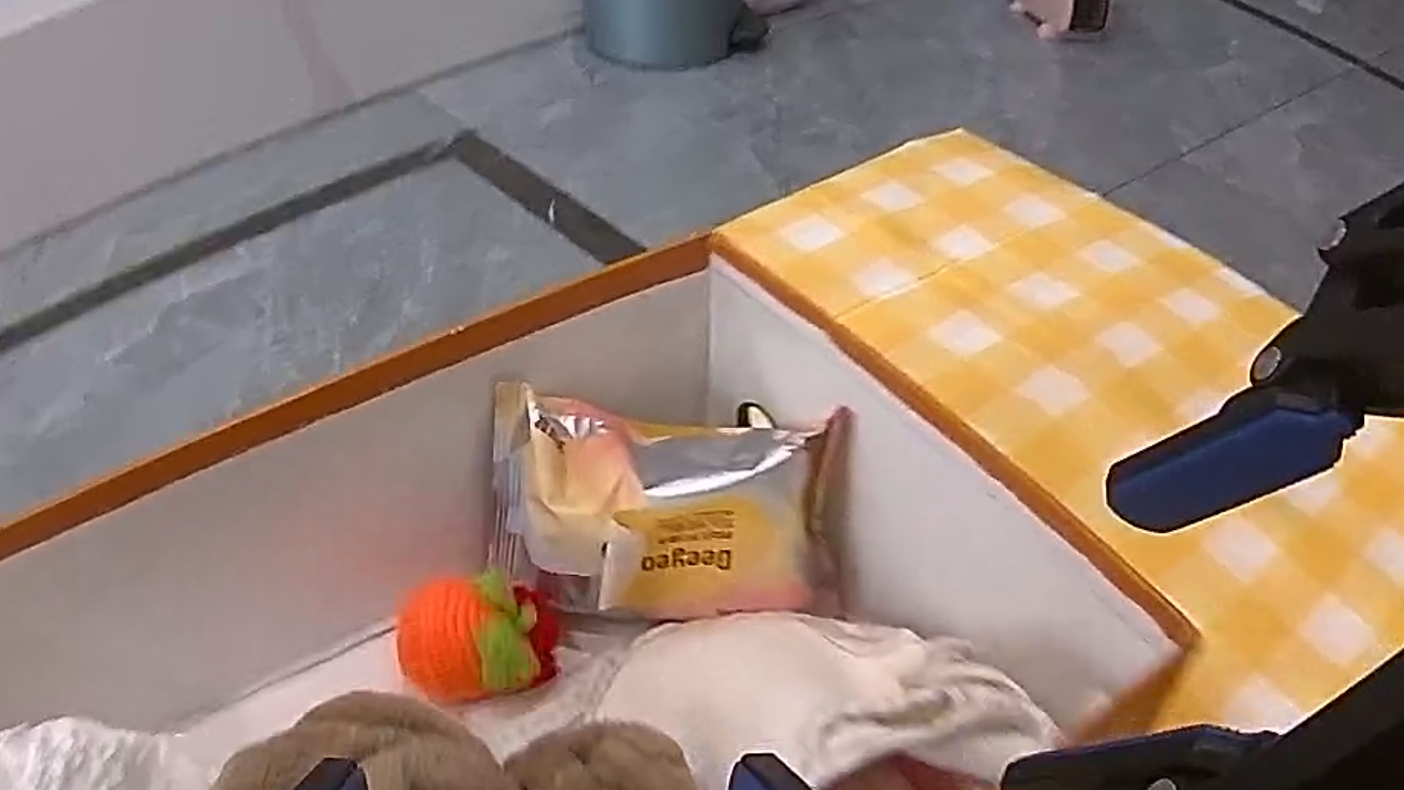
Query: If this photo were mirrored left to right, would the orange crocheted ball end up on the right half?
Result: yes
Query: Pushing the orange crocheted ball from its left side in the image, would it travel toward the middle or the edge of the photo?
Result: the middle
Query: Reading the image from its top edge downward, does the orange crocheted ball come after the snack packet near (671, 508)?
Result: yes
